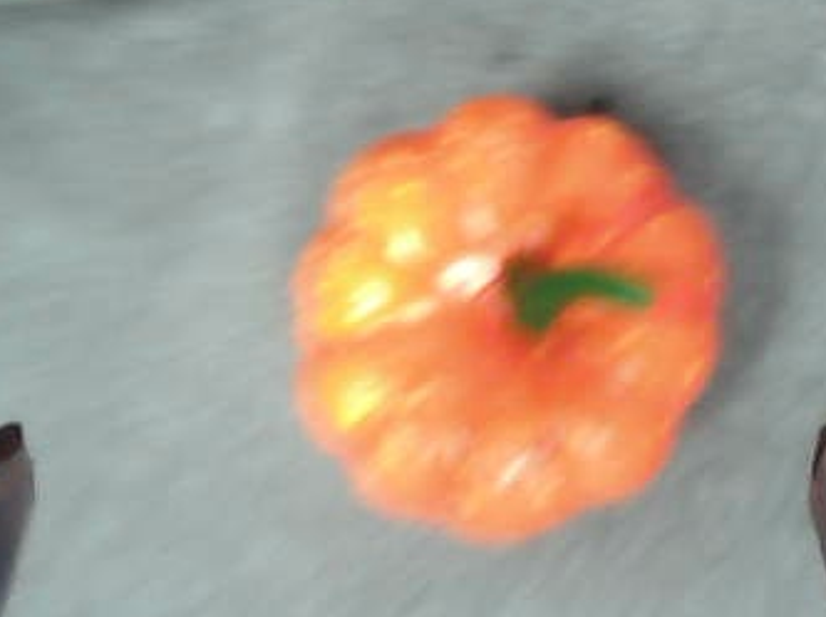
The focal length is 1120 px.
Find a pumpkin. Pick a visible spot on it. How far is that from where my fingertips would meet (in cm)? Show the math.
Where the fingertips would meet: pixel (425, 454), depth: about 13.4 cm
Pumpkin: pixel (507, 313), depth: about 19.4 cm
Forward = object depth - fingertip depth = 19.4 - 13.4 = 6.0 cm
Right of the fingertips: about 1.4 cm
Down from the fingertips: about -1.3 cm
Total distance = sqrt(forward^2 + right^2 + down^2) = sqrt(6.0^2 + 1.4^2 + (-1.3)^2) = 6.3 cm
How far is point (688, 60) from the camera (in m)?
0.247
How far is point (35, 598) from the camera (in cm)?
25.2
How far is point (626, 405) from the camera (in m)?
0.192
